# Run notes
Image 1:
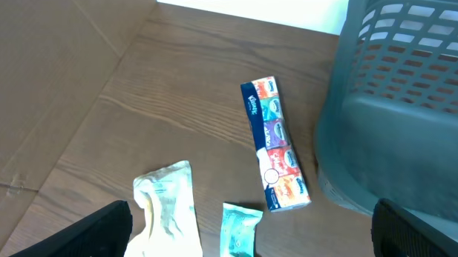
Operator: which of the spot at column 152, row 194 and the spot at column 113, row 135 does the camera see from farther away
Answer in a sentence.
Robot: Measured from the camera, the farther of the spot at column 152, row 194 and the spot at column 113, row 135 is the spot at column 113, row 135.
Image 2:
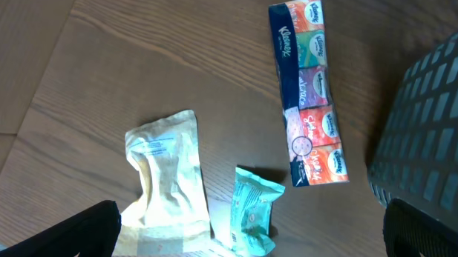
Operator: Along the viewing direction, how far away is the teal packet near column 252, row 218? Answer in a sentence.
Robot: The z-distance from the camera to the teal packet near column 252, row 218 is 14.2 inches.
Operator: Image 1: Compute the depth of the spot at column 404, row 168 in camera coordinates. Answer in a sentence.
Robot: In camera coordinates, the spot at column 404, row 168 has a depth of 16.9 inches.
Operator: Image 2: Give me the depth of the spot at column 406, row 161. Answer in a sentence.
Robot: The z-distance from the camera to the spot at column 406, row 161 is 9.4 inches.
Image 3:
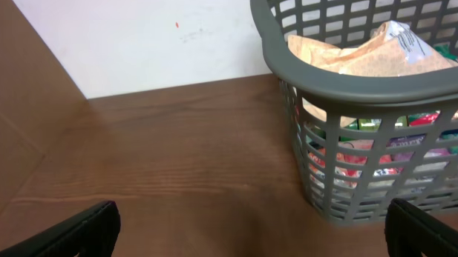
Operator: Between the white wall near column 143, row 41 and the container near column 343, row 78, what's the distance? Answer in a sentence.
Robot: Going straight from the white wall near column 143, row 41 to the container near column 343, row 78 covers 23.1 inches.
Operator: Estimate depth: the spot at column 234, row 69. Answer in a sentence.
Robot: By my estimate, the spot at column 234, row 69 is 25.9 inches from the camera.
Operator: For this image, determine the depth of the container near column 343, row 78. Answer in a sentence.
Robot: By my estimate, the container near column 343, row 78 is 5.4 inches from the camera.
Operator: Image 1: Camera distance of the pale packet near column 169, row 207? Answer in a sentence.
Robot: By my estimate, the pale packet near column 169, row 207 is 18.4 inches from the camera.
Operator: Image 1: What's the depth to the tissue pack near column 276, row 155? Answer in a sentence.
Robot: The z-distance from the camera to the tissue pack near column 276, row 155 is 17.5 inches.
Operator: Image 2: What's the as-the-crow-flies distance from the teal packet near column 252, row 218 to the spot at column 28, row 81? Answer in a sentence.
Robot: From the teal packet near column 252, row 218 to the spot at column 28, row 81 it is 18.6 inches.
